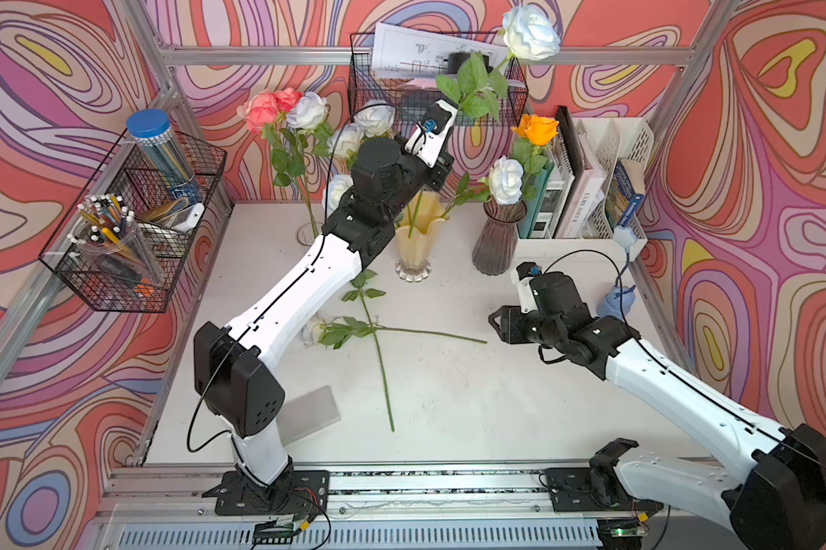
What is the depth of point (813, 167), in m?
0.658
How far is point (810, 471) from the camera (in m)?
0.429
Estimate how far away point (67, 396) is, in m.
0.679
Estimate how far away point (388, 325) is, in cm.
96.9
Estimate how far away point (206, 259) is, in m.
1.147
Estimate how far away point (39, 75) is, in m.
0.627
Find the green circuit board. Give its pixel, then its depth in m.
(272, 531), 0.734 m
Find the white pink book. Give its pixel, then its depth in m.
(592, 184), 0.924 m
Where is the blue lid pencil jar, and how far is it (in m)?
(151, 130), 0.706 m
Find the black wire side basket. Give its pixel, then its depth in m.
(123, 246), 0.627 m
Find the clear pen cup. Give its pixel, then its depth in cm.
(108, 237), 58.8 cm
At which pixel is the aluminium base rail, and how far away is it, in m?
(369, 510), 0.732 m
